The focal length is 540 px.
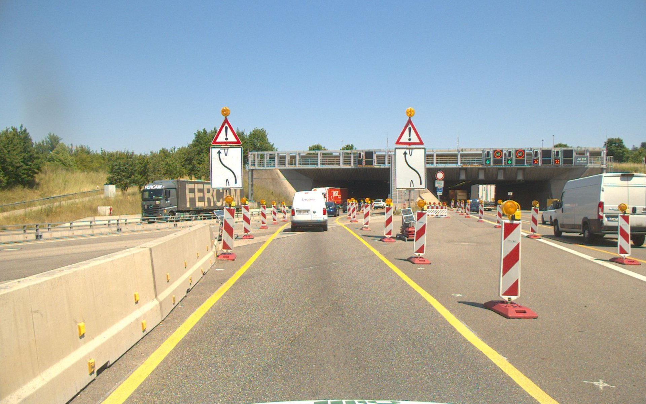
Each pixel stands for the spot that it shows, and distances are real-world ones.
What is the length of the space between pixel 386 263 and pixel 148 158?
69.4m

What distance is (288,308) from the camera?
25.6ft

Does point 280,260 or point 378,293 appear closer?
point 378,293

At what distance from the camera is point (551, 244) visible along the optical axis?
19.6 metres

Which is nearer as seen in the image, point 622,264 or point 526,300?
point 526,300

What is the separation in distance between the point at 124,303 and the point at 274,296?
3558 millimetres

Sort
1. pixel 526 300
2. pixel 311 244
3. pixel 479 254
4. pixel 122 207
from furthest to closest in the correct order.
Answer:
pixel 122 207
pixel 311 244
pixel 479 254
pixel 526 300

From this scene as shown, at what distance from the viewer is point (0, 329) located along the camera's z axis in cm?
331

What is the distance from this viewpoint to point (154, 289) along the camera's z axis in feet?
21.7

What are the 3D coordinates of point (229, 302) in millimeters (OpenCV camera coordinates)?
(-1505, 1517, 8322)

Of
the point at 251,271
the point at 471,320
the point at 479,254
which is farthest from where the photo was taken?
the point at 479,254

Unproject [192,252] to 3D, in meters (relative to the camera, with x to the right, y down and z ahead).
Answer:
(-2.42, 0.91, 9.64)

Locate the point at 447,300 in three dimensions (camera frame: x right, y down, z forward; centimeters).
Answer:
(190, 154, 868)

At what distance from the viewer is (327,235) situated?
23391 mm

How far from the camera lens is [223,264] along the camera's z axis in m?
12.9

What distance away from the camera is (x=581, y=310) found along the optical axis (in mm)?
8031

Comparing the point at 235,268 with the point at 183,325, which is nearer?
the point at 183,325

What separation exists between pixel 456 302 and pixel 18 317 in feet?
21.2

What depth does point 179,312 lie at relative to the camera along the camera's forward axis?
7478 millimetres

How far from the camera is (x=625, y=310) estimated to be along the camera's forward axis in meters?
7.98

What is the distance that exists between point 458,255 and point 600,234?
7.48 metres

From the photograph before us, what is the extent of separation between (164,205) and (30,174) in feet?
107

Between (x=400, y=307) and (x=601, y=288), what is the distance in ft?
14.4
